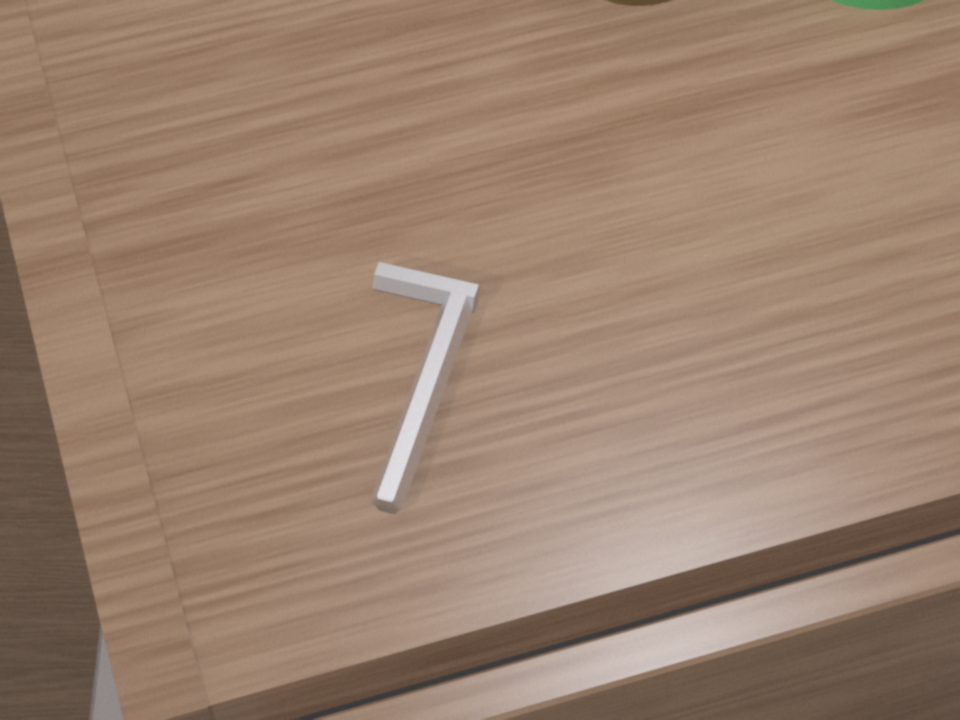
**Question:** Compared with point (344, 683), is point (27, 345) farther from the camera? (Y/N)
**Answer:** Y

**Question:** Is point (885, 11) farther from the camera than point (369, 550), or is it the other way around?
**Answer:** point (885, 11)

**Question:** The hex key near (427, 375) — depth in inches?
**Answer:** 18.5

**Question:** Let me know the depth of point (916, 506). (in inches)
**Answer:** 18.1

**Question:** From where this photo was taken, how far away is point (906, 552) in inches?
**Answer:** 18.7

**Question:** Roughly how far is the hex key near (427, 375) from point (344, 683) in the actual scene in inches?
**Answer:** 2.8

**Question:** Point (530, 669) — depth in inches?
**Answer:** 18.1

**Question:** In three-dimensional space, how far apart are point (530, 669) and point (27, 345) in inches?
**Answer:** 57.1

